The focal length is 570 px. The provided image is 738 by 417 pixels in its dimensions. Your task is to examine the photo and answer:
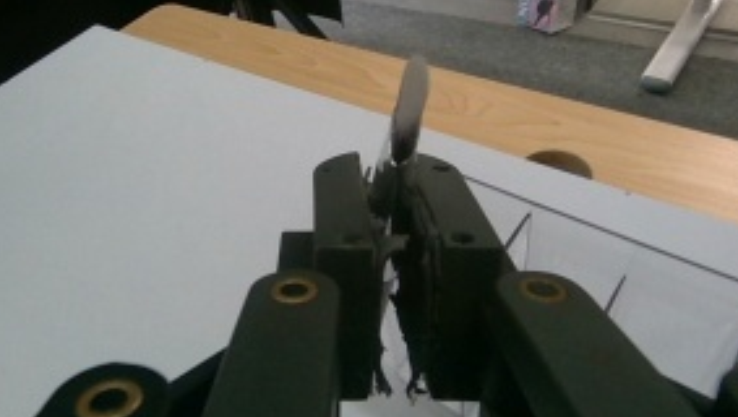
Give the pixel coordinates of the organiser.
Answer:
(621,267)

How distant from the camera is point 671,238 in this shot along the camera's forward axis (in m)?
0.342

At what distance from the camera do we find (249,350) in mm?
62

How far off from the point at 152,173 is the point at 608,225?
333 mm

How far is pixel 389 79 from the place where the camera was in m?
0.520

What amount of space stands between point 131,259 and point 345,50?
0.987 feet

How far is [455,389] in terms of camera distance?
0.274 ft

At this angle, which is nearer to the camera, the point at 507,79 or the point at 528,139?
the point at 528,139

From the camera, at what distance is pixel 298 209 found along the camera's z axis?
15.60 inches

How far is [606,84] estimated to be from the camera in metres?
1.456

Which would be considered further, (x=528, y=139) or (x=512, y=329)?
(x=528, y=139)

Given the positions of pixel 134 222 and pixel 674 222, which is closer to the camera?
pixel 674 222

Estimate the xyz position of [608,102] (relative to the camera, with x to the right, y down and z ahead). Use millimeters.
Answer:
(580, -259, 1410)

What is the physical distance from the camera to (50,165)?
1.535 ft

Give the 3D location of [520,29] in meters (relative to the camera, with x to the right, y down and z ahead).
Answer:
(0.440, -0.525, 1.668)

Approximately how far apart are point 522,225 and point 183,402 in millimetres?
197

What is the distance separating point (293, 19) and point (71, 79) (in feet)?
3.618

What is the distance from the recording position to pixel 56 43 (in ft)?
4.303
